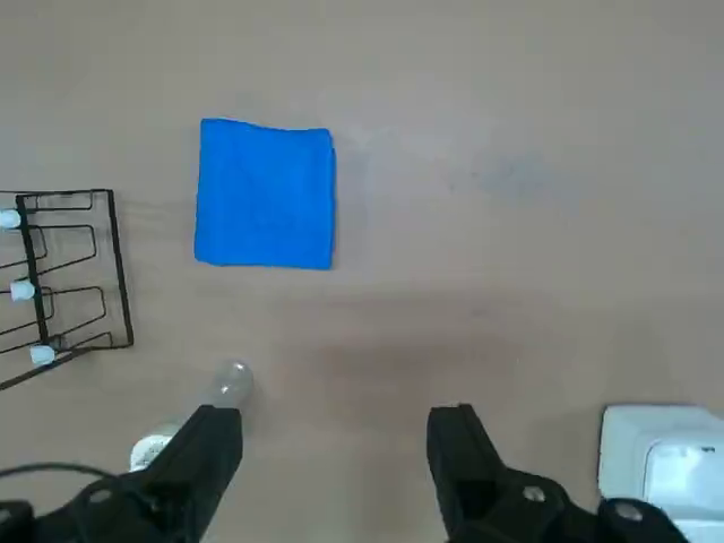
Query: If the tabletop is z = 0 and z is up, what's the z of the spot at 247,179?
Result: 15 mm
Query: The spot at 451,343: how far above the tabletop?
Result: 0 mm
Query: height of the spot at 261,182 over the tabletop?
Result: 15 mm
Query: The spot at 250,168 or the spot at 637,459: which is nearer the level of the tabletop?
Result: the spot at 250,168
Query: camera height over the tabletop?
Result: 605 mm
